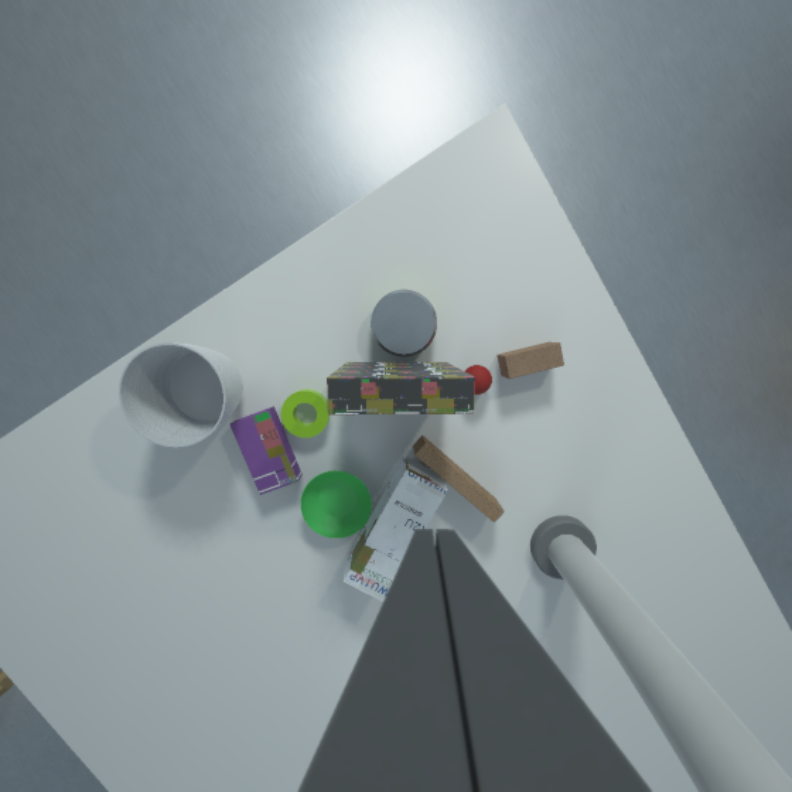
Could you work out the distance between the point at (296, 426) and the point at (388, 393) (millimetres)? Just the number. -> 227
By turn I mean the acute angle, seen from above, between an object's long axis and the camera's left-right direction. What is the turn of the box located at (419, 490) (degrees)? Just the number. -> 62
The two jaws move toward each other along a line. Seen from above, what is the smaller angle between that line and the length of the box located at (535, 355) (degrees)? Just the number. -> 14
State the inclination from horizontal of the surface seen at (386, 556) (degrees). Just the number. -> 0
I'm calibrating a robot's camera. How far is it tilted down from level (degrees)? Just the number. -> 81
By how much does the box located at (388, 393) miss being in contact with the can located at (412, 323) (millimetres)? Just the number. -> 9
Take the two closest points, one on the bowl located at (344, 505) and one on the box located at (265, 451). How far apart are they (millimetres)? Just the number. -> 12
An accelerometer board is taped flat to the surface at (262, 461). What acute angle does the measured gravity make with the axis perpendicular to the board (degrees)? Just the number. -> 0
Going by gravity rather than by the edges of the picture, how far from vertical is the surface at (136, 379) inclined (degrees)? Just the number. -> 5
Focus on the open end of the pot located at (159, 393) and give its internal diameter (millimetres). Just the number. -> 116
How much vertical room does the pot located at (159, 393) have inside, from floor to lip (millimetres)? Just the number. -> 91
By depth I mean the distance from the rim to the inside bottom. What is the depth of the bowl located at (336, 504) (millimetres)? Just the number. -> 22
